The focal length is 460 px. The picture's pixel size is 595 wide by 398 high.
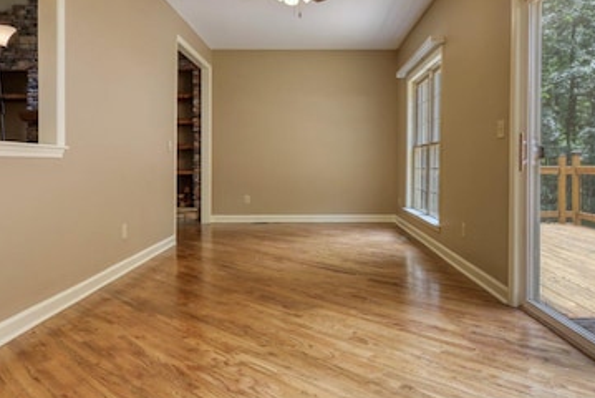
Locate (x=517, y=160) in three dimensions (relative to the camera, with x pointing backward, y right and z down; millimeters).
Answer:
(-2739, 1359, -244)

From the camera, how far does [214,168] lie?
23.3 ft

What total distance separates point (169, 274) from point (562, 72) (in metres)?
3.13

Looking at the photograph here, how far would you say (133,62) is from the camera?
154 inches

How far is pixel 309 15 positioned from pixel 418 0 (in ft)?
4.21

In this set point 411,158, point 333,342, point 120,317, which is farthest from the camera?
point 411,158

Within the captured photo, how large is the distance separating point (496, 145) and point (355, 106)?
161 inches

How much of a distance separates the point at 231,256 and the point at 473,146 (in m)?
2.47

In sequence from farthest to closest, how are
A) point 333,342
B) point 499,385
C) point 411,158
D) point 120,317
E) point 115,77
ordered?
point 411,158 → point 115,77 → point 120,317 → point 333,342 → point 499,385

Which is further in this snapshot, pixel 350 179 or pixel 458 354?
pixel 350 179

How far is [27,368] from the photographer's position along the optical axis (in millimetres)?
2095

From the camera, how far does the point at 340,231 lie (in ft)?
20.3

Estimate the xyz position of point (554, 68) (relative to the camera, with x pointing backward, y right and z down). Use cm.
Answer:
(-247, 145, -74)

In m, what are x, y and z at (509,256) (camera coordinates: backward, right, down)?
(-2.86, 1.34, 0.35)

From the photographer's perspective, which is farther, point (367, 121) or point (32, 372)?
point (367, 121)

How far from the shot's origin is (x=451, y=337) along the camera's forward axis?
2.37 metres

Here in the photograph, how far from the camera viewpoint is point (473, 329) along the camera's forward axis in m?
2.48

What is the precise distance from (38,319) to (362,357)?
1821mm

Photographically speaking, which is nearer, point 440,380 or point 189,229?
point 440,380

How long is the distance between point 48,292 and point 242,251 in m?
2.19

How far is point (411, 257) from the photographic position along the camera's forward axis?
175 inches

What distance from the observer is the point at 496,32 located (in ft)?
9.98

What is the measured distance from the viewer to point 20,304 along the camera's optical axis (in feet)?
8.34
